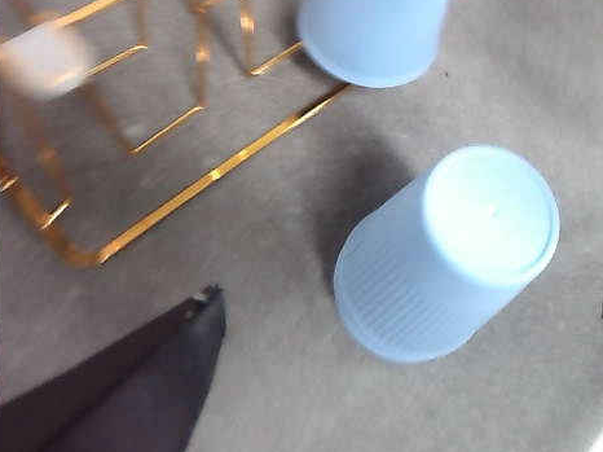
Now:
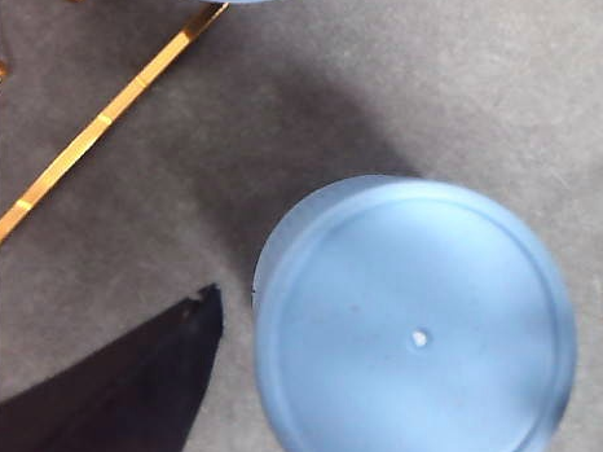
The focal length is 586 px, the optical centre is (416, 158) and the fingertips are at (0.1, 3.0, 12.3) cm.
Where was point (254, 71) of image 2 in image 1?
[348, 136]
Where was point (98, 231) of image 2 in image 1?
[235, 214]
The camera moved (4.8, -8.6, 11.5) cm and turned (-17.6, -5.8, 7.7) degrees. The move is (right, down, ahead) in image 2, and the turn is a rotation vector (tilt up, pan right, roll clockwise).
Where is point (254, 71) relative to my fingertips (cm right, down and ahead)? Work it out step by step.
Same point in image 1: (348, 136)
Lens distortion: small
With the camera's turn undone = (348, 136) rotated by (17.6, 5.8, -7.7) degrees = (391, -45)
Shift in x = 391 - 254 = 137 px
Pixels from centre = 391 - 416 = -25 px
Depth = (focal length · move right - pixels from centre · move ahead) / shift = (586 · 4.8 - (-25) · 11.5) / 137 = (2812.8 - (-287.5)) / 137 = 3100.3 / 137 = 22.6 cm
Right of the camera = (x - centre x) · depth / focal length = (254 - 416) · 22.6 / 586 = -6.2 cm
Down from the camera = (y - centre y) · depth / focal length = (71 - 158) · 22.6 / 586 = -3.4 cm
Offset = (right, down, depth) - fingertips = (-6.2, -3.4, 22.6) - (0.1, 3.0, 12.3) = (-6.3, -6.4, 10.3) cm
Is that point where the fingertips would close? no
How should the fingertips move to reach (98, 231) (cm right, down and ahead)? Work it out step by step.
Same point in image 1: (235, 214)
Lens distortion: small
With the camera's turn undone = (235, 214) rotated by (17.6, 5.8, -7.7) degrees = (294, 53)
Shift in x = 294 - 98 = 196 px
Pixels from centre = 294 - 416 = -122 px
Depth = (focal length · move right - pixels from centre · move ahead) / shift = (586 · 4.8 - (-122) · 11.5) / 196 = (2812.8 - (-1403)) / 196 = 4215.8 / 196 = 21.5 cm
Right of the camera ≈ -11.5 cm
Down from the camera ≈ 2.6 cm
Offset = (right, down, depth) - fingertips = (-11.5, 2.6, 21.5) - (0.1, 3.0, 12.3) = (-11.6, -0.4, 9.2) cm
Is that point where the fingertips would close? no
